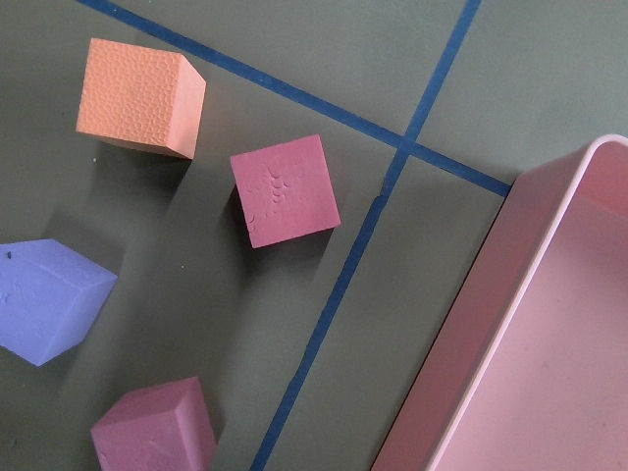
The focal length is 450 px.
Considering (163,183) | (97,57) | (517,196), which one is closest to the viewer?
(97,57)

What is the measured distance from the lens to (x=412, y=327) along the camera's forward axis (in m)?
0.356

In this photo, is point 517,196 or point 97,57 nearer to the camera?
point 97,57

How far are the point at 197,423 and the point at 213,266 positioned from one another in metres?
0.116

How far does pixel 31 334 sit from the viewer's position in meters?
0.296

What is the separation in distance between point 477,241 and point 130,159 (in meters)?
0.277

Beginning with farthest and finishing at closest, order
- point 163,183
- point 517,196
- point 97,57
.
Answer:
point 163,183 > point 517,196 > point 97,57

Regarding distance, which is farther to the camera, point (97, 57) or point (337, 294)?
point (337, 294)

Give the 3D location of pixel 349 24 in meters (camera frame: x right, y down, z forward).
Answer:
(0.027, -0.160, 0.344)

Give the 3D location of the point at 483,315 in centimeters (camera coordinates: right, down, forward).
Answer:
(10.7, 5.2, 28.6)

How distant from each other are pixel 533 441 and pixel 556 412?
0.029m

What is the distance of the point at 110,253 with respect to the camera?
1.159 ft

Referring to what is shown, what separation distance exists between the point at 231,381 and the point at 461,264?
0.204 metres

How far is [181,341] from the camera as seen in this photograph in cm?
35.7

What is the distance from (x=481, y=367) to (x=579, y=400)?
163 millimetres

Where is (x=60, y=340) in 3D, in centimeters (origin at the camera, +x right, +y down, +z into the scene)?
(-17.3, 7.2, 30.7)

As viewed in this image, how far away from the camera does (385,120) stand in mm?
348

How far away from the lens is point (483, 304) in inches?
11.61

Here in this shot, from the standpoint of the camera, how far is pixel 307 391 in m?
0.359

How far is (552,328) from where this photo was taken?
354 millimetres

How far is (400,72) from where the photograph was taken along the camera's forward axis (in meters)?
0.346

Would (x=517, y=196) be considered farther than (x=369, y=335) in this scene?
No

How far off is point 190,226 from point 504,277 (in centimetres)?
22.8
